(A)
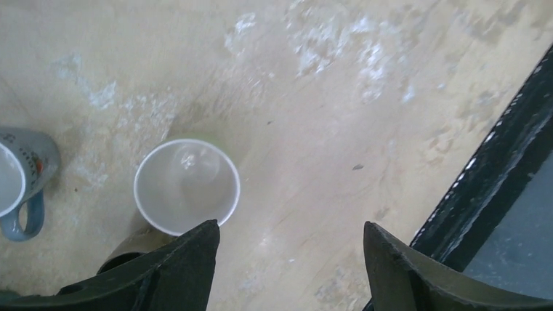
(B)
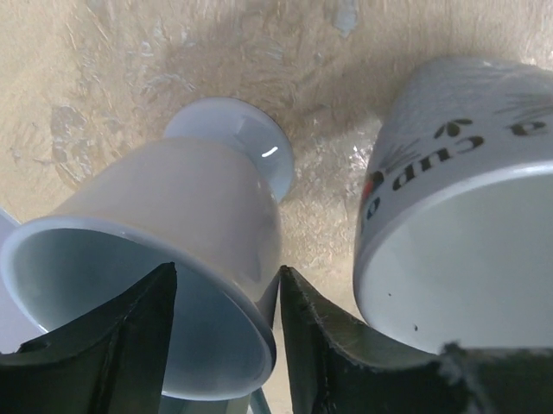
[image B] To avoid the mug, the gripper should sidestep right.
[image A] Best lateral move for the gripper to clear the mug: right.
